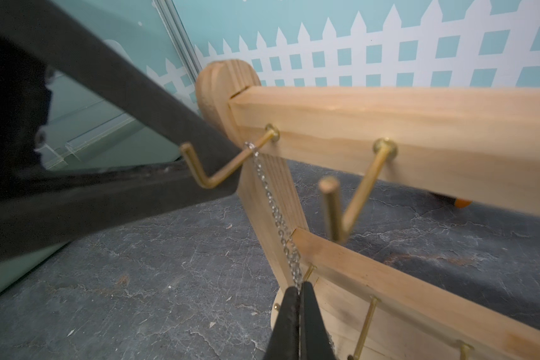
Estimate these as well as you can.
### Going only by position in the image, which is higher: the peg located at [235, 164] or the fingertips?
the peg located at [235, 164]

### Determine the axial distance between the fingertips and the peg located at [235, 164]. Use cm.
0.9 cm

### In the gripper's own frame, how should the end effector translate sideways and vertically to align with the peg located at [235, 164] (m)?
left: 0.023 m, up: 0.059 m

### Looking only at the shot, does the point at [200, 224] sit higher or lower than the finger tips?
higher

